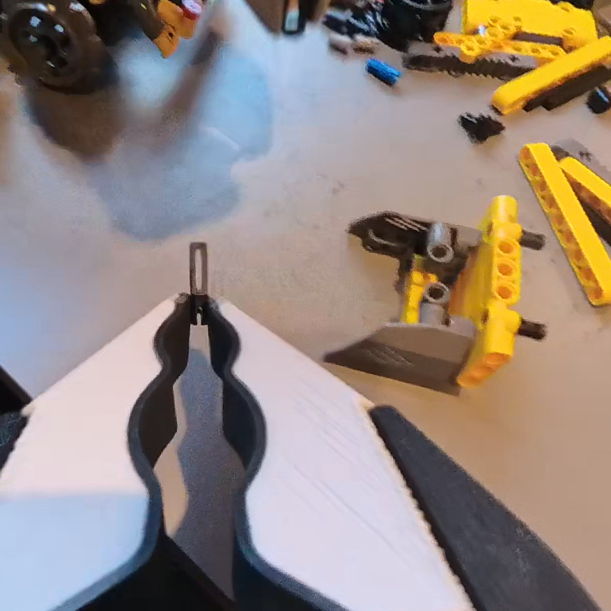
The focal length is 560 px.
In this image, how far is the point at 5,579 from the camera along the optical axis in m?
0.059

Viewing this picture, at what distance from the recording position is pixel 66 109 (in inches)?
8.78

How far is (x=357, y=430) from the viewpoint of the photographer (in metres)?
0.094

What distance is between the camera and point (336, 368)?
186 mm

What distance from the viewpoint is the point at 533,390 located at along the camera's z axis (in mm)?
197

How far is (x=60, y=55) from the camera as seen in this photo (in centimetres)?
21.4

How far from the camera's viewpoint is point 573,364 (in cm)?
20.6
